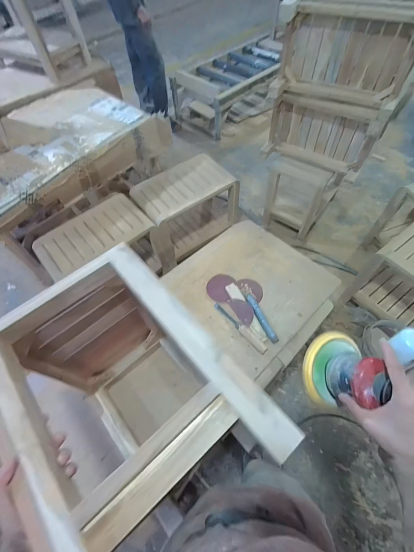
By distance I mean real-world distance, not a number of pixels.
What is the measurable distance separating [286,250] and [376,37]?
833mm

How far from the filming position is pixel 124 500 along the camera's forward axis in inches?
12.24

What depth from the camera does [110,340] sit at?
0.751 meters

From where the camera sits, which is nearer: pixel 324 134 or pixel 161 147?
pixel 324 134

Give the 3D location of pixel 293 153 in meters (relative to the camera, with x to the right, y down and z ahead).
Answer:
(0.468, -0.663, 1.423)

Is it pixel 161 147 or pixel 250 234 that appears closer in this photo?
pixel 250 234

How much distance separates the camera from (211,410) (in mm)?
359

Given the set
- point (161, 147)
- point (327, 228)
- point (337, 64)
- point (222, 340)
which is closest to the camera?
point (222, 340)

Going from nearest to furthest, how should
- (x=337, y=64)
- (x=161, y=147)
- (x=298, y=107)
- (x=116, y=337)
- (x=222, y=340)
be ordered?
(x=116, y=337)
(x=222, y=340)
(x=337, y=64)
(x=298, y=107)
(x=161, y=147)

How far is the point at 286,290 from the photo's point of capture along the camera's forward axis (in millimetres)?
997

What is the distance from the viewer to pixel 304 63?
113.7 centimetres

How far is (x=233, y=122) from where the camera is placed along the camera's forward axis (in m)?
2.293

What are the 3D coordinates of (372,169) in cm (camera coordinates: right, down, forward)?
(129.1, -83.6, 206.7)

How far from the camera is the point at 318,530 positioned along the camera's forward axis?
37.9 cm

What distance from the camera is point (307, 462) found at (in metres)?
1.095

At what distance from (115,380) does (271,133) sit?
4.536 ft

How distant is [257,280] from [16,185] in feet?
3.381

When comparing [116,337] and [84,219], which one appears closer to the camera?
[116,337]

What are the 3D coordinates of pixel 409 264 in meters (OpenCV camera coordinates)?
(0.811, -0.047, 1.058)

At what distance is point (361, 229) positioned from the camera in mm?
1696

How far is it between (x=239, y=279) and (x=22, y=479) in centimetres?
81.9

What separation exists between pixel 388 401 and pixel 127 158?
4.578 ft

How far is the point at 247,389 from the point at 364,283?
4.041ft
